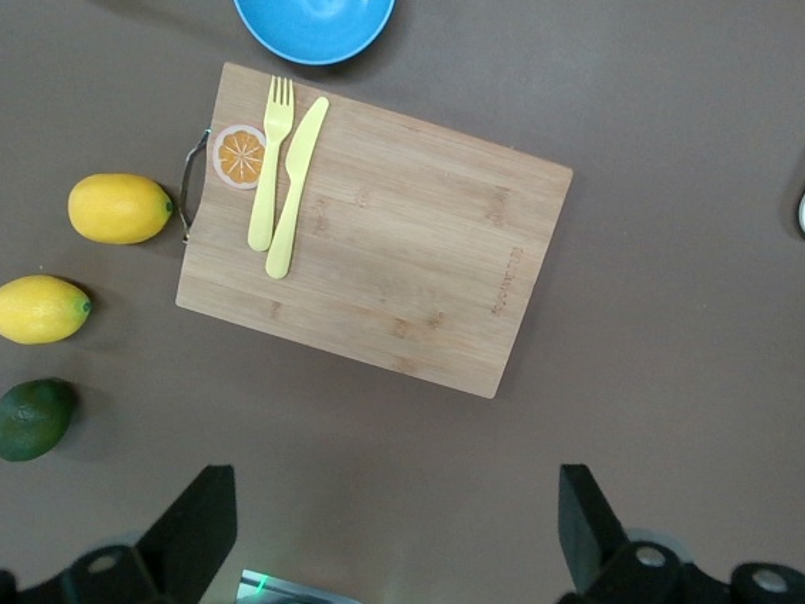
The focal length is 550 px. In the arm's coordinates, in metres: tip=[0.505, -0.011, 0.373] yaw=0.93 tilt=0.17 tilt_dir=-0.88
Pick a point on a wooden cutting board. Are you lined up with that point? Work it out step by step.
Wooden cutting board: at (426, 220)
Spot straight below the gripper: (437, 236)
Offset right in the picture ≈ -0.009 m
Offset up in the picture ≈ 0.016 m
Picture right, in the arm's axes = (cos(yaw), sin(yaw)) = (cos(0.93), sin(0.93)) = (0.598, 0.802)
Picture up, in the arm's axes = (-sin(yaw), cos(yaw)) = (-0.802, 0.598)
Move = offset right · picture right + offset up · picture up = -0.009 · (0.598, 0.802) + 0.016 · (-0.802, 0.598) = (-0.018, 0.002) m
Goal = tip + move = (0.505, -0.011) + (-0.018, 0.002) = (0.487, -0.009) m
Length of the move = √((-0.018)² + 0.002²) = 0.018 m
Lined up (within 0.02 m)? 0.018 < 0.02, so yes
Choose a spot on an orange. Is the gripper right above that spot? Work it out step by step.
Orange: at (240, 141)
Spot straight below the gripper: (437, 236)
Offset right in the picture ≈ -0.178 m
Offset up in the picture ≈ 0.091 m
Picture right, in the arm's axes = (cos(yaw), sin(yaw)) = (cos(0.93), sin(0.93)) = (0.598, 0.802)
Picture up, in the arm's axes = (-sin(yaw), cos(yaw)) = (-0.802, 0.598)
Move = offset right · picture right + offset up · picture up = -0.178 · (0.598, 0.802) + 0.091 · (-0.802, 0.598) = (-0.179, -0.088) m
Goal = tip + move = (0.505, -0.011) + (-0.179, -0.088) = (0.326, -0.099) m
Length of the move = √((-0.179)² + (-0.088)²) = 0.199 m
Lined up (within 0.02 m)? 0.199 ≥ 0.02, so no
